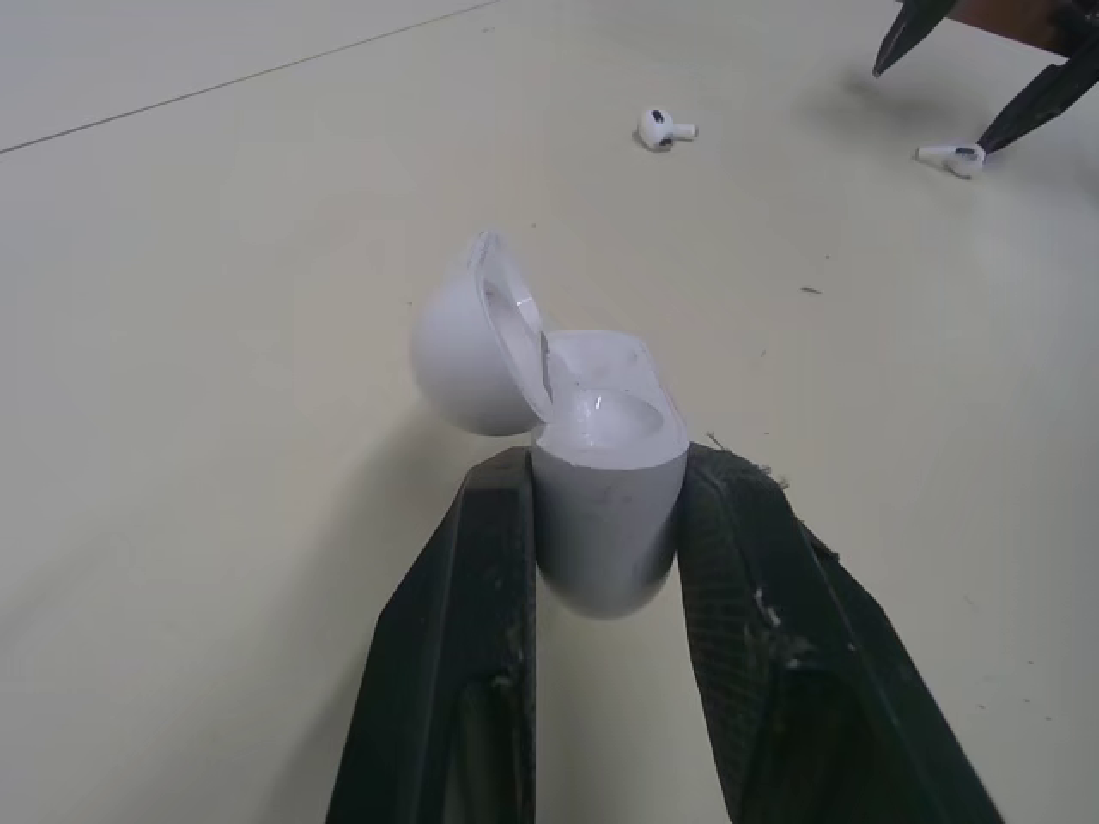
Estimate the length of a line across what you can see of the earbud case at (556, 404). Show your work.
Actual size ≈ 4.9 cm
Opposite edges: (463, 261), (667, 574)
Size in the image = √((667 - 463)² + (574 - 261)²) = 374 px
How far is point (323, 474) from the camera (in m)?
0.149
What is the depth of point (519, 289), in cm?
10.2
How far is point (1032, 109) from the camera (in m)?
0.303
